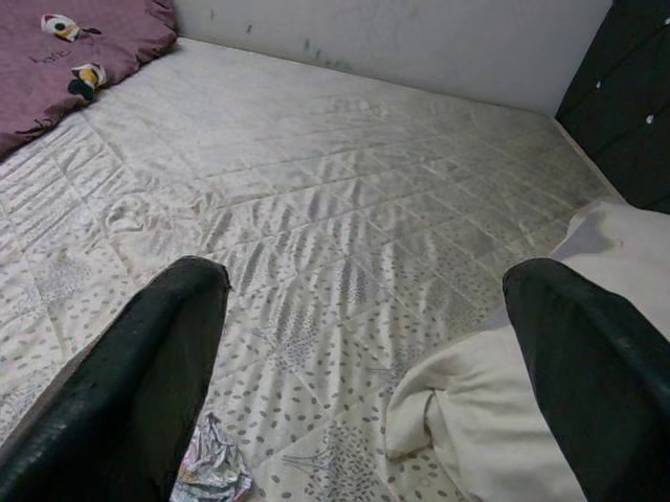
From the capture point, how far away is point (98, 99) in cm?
92.4

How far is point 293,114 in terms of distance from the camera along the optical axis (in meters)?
1.035

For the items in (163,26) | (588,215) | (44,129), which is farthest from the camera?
(163,26)

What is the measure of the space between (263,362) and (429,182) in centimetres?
56.0

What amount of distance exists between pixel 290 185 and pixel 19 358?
48.1cm

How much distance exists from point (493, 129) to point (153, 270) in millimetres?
1001

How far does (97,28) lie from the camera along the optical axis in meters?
1.136

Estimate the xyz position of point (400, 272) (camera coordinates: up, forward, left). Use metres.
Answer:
(-0.038, 0.651, -0.100)

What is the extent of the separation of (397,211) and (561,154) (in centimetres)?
63.2

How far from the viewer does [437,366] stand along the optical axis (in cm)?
42.4

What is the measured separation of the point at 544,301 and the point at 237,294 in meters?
0.503

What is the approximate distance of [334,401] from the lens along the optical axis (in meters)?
0.463

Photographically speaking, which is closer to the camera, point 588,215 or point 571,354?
point 571,354

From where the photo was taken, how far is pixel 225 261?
0.601 meters

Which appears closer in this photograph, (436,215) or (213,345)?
(213,345)

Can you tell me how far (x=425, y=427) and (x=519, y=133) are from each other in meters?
1.016

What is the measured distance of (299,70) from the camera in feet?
4.259

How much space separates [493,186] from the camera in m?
0.930

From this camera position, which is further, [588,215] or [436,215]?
[436,215]

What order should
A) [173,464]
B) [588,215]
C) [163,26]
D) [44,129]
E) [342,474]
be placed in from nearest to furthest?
1. [173,464]
2. [342,474]
3. [588,215]
4. [44,129]
5. [163,26]

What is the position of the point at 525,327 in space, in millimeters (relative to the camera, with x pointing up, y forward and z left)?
(-18, 96, -43)

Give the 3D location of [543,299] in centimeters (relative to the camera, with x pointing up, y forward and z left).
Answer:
(-1.1, 8.6, -4.2)

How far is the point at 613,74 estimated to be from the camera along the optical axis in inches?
43.71
